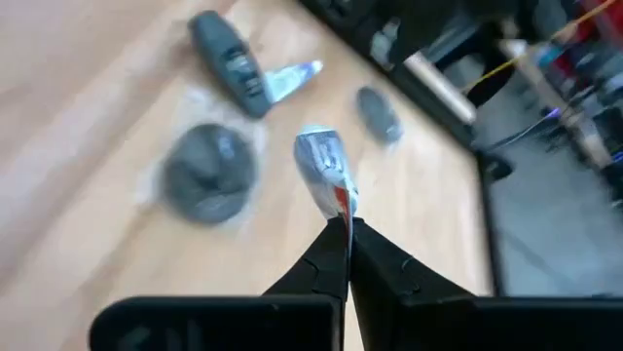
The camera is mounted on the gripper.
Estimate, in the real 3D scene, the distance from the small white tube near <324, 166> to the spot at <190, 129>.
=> 0.21 m.
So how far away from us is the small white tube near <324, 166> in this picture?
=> 0.12 m.
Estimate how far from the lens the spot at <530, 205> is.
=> 3.29 m.
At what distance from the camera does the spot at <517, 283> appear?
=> 2.47 m.
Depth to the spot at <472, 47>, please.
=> 2.30 m.
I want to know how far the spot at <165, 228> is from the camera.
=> 0.24 m.
